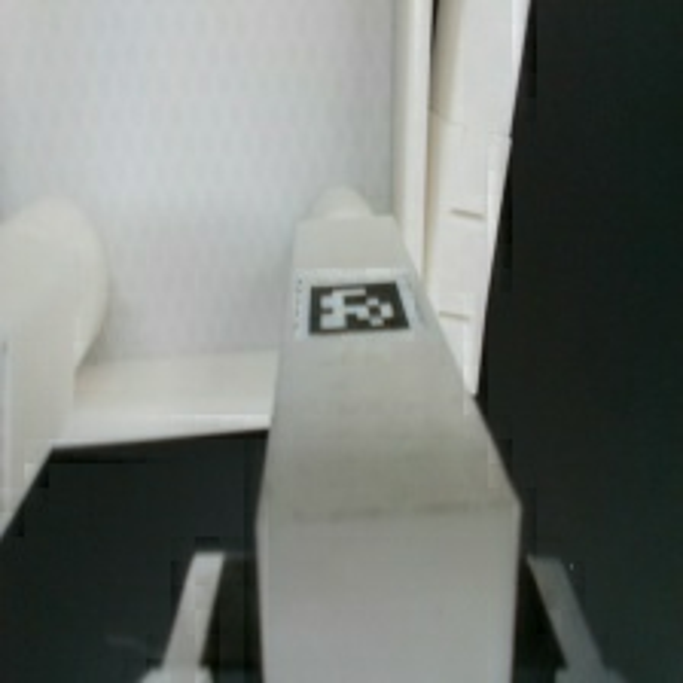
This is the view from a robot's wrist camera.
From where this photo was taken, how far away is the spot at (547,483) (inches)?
8.3 inches
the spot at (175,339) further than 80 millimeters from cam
yes
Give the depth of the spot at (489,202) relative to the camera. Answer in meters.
0.156 meters
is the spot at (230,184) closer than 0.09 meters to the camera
no
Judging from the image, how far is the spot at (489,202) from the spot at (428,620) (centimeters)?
10.5 centimeters
